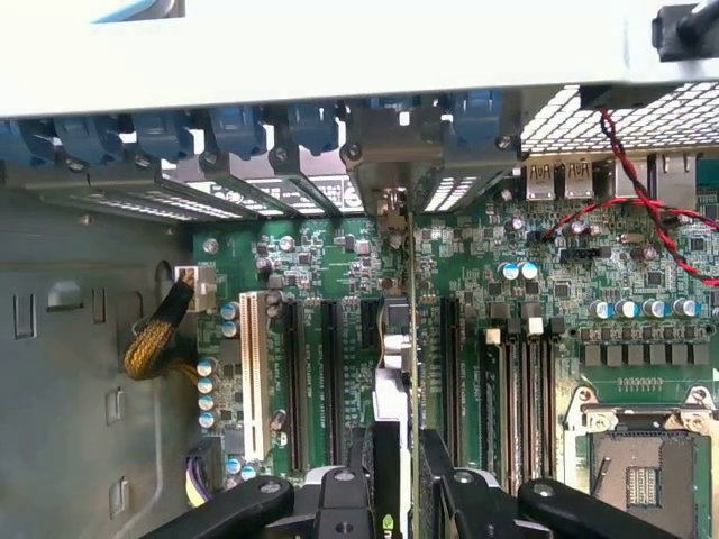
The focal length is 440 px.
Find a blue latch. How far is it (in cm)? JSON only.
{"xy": [91, 139], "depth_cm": 11.4}
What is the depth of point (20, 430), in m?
0.137
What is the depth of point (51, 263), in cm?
15.0
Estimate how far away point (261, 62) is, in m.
0.082
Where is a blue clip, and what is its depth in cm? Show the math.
Location: (165, 137)
Edges: (137, 138), (191, 135)
Size in the image = √((191 − 137)² + (138 − 135)²) = 54 px
Real size ≈ 1.3 cm
Depth = focal length × real size / size in the image = 440 × 1.3 / 54 = 10.6 cm
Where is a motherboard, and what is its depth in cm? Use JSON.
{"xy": [567, 353], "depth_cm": 22.6}
